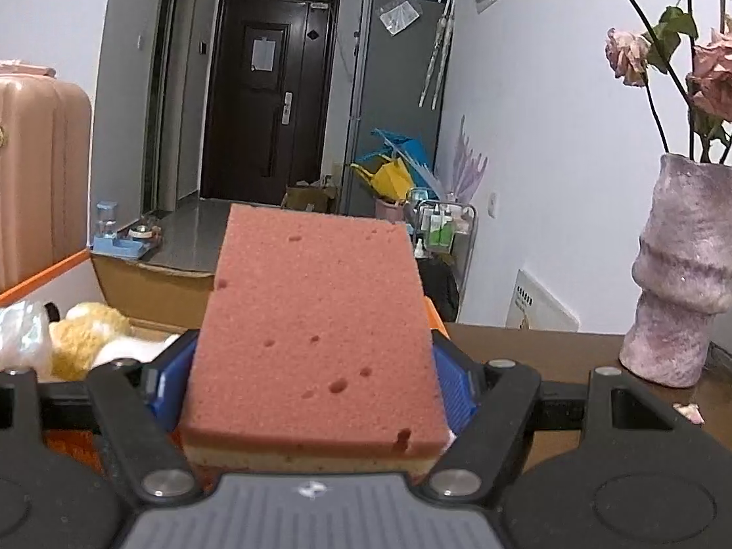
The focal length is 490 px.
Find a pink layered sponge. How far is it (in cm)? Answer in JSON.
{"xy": [314, 371], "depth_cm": 11.8}
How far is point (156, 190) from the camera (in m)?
3.770
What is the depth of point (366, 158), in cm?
278.4
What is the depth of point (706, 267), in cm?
36.3
